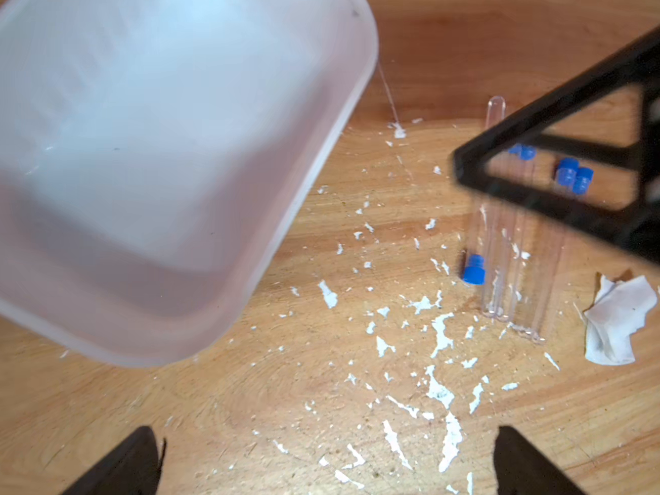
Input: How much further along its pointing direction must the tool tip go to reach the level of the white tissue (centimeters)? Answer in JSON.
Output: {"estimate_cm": 19}
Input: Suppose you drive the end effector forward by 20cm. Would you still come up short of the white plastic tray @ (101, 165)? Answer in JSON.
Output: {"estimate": false}
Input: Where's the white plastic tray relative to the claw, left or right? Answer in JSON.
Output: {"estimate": "left"}
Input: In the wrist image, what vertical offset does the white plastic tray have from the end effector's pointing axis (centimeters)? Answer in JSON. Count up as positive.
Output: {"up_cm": 4}
